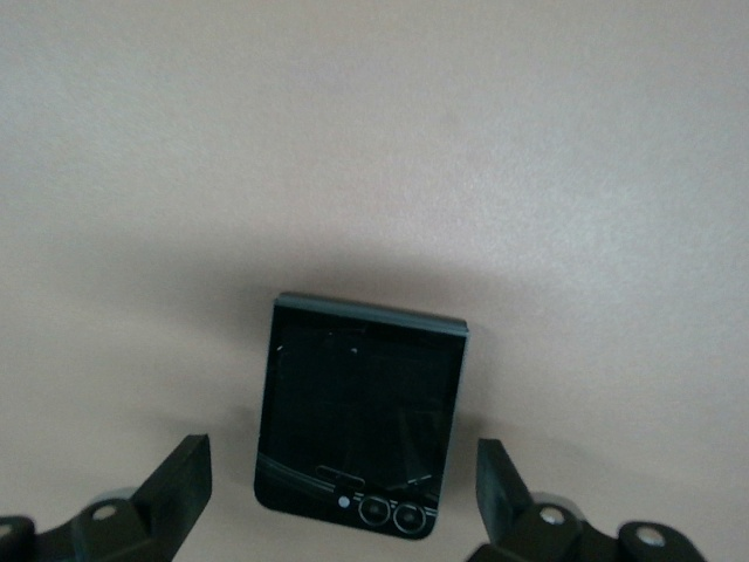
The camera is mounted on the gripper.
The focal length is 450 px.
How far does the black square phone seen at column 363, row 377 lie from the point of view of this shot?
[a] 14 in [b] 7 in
b
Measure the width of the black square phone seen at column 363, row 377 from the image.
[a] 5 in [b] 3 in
b
